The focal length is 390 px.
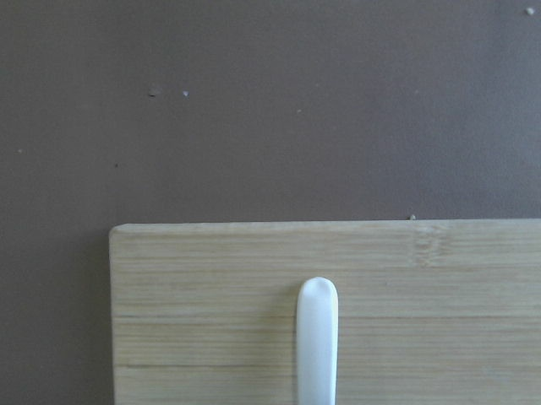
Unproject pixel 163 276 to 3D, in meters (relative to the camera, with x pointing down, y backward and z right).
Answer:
(0.034, -0.179, -0.049)

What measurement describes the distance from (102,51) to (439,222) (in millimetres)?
180

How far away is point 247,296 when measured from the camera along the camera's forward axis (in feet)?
0.582

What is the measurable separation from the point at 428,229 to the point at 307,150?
67 millimetres

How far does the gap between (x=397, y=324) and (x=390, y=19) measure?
0.143 m

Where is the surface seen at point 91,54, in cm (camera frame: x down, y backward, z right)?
(-7.3, -19.3, -8.9)

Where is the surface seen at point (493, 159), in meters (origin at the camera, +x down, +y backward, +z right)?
(-0.020, -0.187, 0.106)

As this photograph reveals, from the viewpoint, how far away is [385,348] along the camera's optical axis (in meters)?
0.176

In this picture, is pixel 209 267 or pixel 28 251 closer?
pixel 209 267

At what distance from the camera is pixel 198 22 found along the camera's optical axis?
7.49 inches

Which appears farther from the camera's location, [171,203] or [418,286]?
[171,203]

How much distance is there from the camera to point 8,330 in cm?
20.1

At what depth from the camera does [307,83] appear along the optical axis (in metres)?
0.190

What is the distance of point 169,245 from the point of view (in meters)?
0.178

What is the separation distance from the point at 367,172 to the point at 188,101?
9.4 centimetres

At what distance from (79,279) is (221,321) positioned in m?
0.078

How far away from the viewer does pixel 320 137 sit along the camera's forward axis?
19.0 cm

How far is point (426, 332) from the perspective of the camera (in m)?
0.175

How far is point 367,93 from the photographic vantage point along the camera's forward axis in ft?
0.619

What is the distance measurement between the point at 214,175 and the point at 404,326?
0.113 m

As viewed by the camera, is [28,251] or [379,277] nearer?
[379,277]
